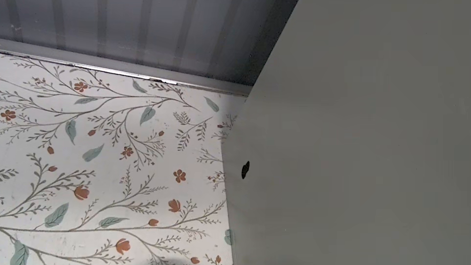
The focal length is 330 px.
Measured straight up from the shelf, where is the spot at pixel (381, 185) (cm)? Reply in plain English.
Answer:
Measured up from the shelf, the spot at pixel (381, 185) is at 23 centimetres.
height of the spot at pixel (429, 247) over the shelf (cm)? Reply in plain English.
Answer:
The spot at pixel (429, 247) is 24 centimetres above the shelf.
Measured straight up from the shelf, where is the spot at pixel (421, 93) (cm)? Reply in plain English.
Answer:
Measured up from the shelf, the spot at pixel (421, 93) is at 27 centimetres.
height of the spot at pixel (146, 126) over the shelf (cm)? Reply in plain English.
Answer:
The spot at pixel (146, 126) is 0 centimetres above the shelf.
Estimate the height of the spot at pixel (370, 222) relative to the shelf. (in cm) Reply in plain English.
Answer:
Relative to the shelf, the height of the spot at pixel (370, 222) is 21 centimetres.
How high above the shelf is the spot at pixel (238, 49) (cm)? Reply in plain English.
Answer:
Measured up from the shelf, the spot at pixel (238, 49) is at 4 centimetres.
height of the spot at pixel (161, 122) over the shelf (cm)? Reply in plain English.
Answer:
The spot at pixel (161, 122) is 0 centimetres above the shelf.
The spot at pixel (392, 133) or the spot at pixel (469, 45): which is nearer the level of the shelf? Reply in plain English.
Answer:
Of the spot at pixel (392, 133) and the spot at pixel (469, 45), the spot at pixel (392, 133) is lower.
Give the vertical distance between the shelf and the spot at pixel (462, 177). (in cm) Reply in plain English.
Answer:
The spot at pixel (462, 177) is 27 centimetres above the shelf.
